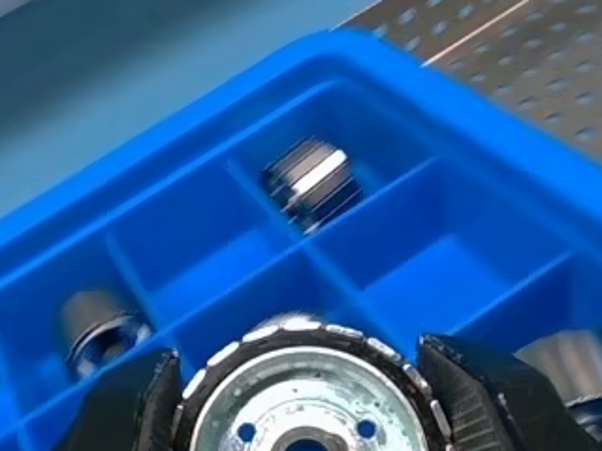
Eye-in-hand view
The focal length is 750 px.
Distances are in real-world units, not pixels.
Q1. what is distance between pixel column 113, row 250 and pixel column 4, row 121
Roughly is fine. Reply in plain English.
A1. About 8 in.

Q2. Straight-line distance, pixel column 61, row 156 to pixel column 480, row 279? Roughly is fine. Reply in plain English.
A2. ~9 in

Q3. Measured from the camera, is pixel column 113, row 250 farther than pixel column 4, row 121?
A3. no

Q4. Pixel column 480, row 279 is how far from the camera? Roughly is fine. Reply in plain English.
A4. It's roughly 9 in from the lens.

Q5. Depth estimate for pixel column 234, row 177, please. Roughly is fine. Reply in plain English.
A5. 10 in, roughly.

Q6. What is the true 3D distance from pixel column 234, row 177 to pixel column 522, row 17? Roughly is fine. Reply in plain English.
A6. Just about 7 in.

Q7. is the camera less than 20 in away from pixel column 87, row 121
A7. yes

